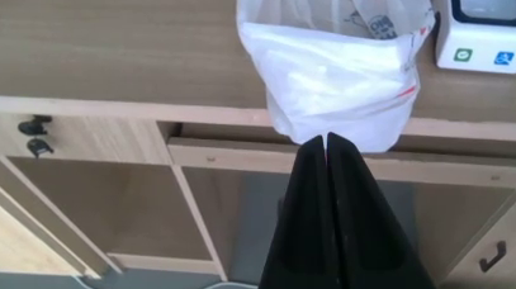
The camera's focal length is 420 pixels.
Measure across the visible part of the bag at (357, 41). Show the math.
True size ≈ 16.2 cm
Edges: (242, 41), (424, 41)
Size in the image = 424 − 242 = 182 px
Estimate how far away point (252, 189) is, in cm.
116.6
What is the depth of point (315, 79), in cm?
35.9
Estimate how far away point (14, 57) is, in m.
0.480
